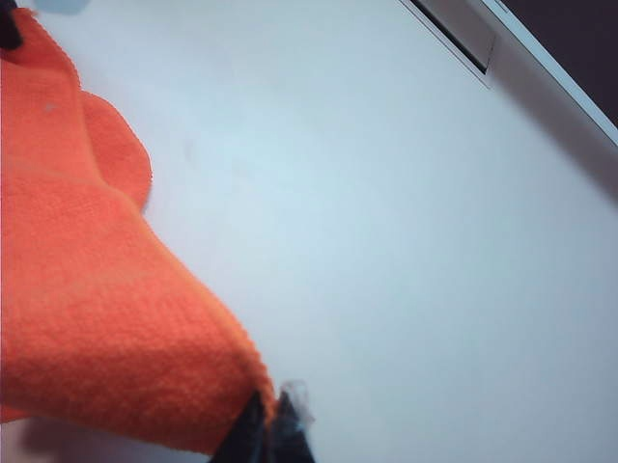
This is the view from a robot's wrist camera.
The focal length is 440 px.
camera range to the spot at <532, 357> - 418 mm.
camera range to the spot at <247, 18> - 358 mm.
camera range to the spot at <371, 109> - 407 mm.
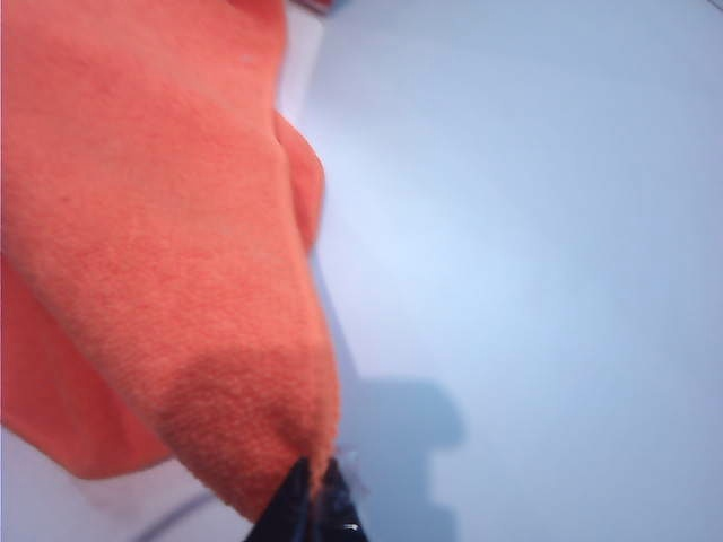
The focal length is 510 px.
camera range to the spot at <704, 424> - 256 mm.
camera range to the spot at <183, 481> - 204 mm.
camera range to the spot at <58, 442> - 189 mm.
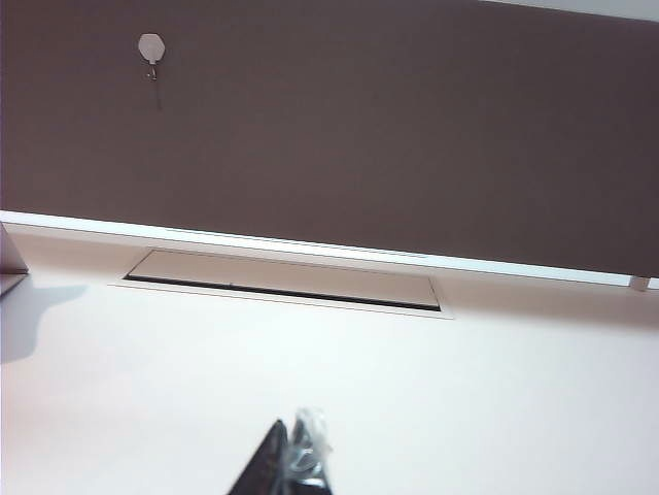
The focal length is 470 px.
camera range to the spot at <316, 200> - 634 mm.
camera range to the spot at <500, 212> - 639 mm.
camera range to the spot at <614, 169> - 614 mm.
